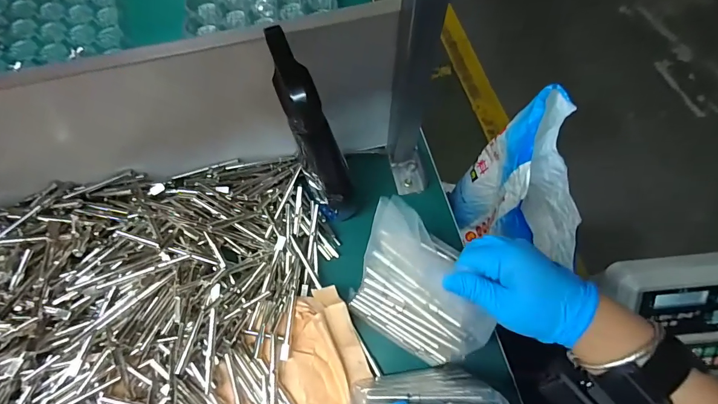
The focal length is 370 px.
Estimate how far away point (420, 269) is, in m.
0.35
